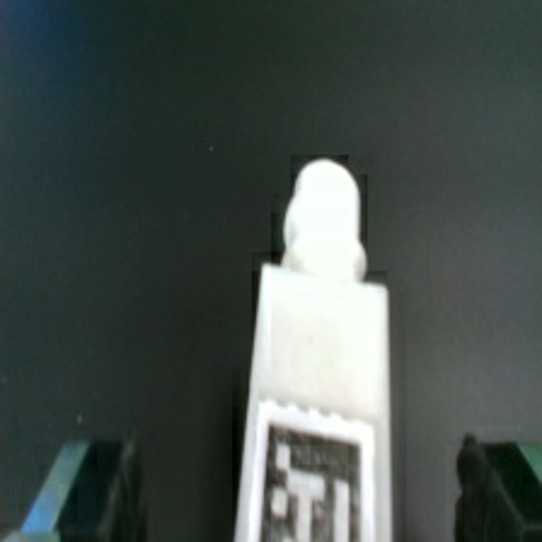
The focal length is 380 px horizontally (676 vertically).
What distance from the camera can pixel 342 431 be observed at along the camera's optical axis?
80 mm

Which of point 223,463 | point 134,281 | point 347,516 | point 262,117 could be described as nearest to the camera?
point 347,516

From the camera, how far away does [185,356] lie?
12.3 cm

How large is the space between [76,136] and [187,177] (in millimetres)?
49

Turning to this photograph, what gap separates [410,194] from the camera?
0.458 feet

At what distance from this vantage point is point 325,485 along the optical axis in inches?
3.02

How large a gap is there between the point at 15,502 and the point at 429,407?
0.122m

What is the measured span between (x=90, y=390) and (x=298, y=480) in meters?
0.076

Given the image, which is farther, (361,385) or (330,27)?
(330,27)

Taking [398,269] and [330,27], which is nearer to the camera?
[398,269]

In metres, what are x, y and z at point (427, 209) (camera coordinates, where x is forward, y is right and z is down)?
(0.137, 0.055, -0.012)

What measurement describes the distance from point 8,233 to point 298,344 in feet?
0.387

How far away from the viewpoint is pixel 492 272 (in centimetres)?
12.8

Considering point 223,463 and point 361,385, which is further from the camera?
point 223,463

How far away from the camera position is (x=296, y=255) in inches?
3.99

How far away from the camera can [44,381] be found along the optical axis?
0.399 feet

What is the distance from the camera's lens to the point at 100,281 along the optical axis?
0.436ft

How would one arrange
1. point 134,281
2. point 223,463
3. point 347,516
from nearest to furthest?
point 347,516 → point 223,463 → point 134,281

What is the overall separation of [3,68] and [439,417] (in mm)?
195

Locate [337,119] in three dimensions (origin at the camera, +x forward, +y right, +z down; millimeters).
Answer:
(153, 25, -33)

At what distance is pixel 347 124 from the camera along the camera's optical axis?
0.152m

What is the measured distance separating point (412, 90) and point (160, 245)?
10.5cm

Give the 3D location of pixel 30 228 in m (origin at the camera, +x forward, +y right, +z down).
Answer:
(0.141, -0.090, -0.008)
